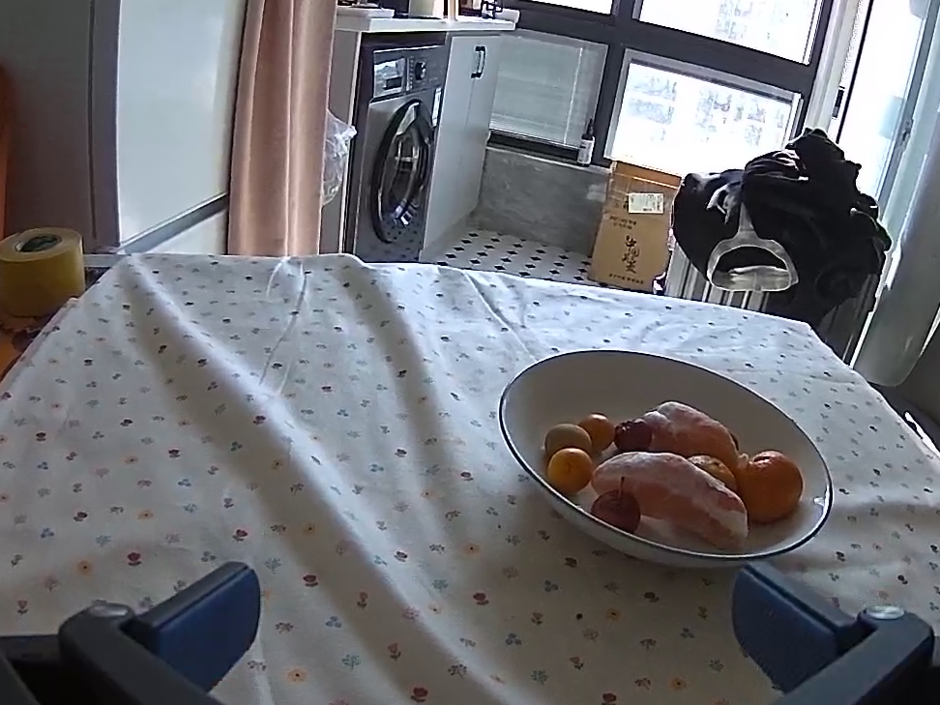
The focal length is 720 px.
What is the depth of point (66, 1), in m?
0.814
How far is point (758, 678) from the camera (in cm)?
32.2
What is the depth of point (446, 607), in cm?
33.5
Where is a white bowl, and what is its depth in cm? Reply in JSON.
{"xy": [616, 383], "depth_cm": 49.6}
